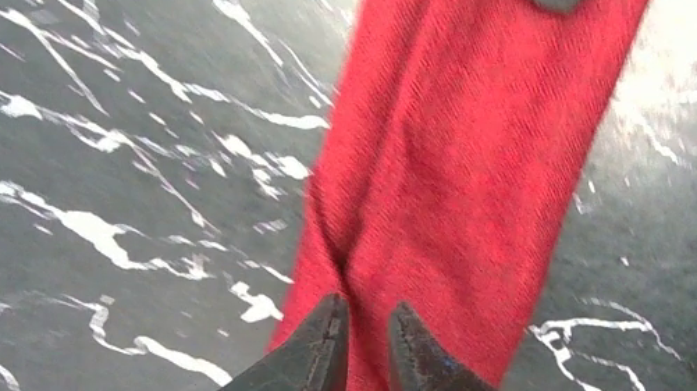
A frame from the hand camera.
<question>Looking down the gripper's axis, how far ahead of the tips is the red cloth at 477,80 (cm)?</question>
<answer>About 7.3 centimetres.</answer>
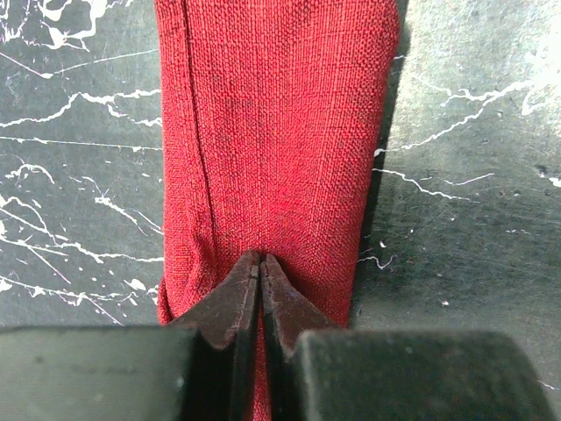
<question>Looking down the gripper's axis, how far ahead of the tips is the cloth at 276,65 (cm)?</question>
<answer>About 3.9 centimetres.</answer>
